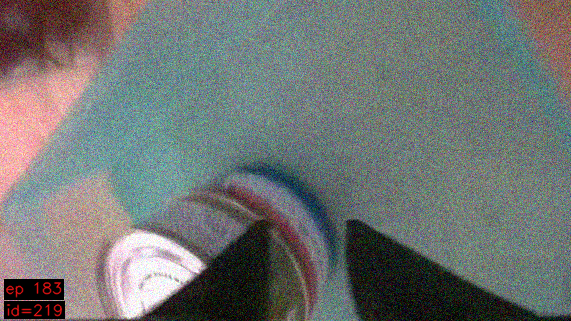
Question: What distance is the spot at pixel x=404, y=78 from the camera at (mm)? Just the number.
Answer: 156

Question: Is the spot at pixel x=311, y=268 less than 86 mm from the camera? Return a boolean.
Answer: false

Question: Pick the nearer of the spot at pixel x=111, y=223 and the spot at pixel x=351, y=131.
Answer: spot at pixel x=351, y=131

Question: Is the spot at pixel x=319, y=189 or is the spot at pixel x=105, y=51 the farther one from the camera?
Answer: spot at pixel x=105, y=51

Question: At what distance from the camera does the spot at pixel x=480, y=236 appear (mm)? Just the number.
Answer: 166

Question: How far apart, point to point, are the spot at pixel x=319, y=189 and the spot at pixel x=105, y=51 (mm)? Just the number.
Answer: 148

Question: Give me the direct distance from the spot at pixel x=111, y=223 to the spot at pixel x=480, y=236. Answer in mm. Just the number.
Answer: 246

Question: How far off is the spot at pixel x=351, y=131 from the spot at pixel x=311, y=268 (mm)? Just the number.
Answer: 63

